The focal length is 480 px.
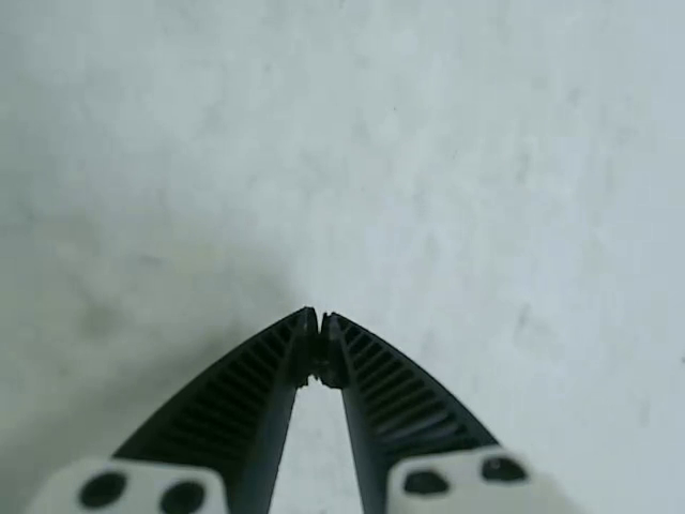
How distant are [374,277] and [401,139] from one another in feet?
0.15

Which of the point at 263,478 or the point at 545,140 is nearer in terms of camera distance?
the point at 263,478

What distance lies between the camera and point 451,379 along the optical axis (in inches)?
6.43

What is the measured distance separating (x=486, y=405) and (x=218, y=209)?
111 millimetres

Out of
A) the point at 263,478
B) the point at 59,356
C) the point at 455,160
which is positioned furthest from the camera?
the point at 455,160

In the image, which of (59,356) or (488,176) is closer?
(59,356)

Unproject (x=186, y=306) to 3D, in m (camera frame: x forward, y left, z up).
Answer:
(0.134, 0.046, -0.014)

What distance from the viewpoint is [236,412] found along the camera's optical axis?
3.71 inches

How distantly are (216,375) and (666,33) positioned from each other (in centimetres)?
23.0

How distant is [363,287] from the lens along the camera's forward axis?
0.15 metres

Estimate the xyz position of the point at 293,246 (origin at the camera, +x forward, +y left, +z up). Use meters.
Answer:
(0.147, 0.018, 0.003)

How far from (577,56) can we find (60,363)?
0.668 feet

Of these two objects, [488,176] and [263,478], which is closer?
[263,478]

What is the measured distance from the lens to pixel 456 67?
6.60 inches

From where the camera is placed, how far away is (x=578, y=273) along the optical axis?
7.30 inches

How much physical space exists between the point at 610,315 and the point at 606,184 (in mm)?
52

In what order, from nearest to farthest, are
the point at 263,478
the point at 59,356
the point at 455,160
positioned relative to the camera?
1. the point at 263,478
2. the point at 59,356
3. the point at 455,160

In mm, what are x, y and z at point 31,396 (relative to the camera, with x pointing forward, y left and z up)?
(120, 80, -35)

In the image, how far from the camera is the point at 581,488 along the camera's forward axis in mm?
181

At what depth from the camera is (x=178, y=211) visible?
13.4 cm

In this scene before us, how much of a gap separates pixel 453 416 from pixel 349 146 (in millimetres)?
92

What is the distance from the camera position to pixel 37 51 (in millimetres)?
125

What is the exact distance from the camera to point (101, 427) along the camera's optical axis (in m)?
0.12
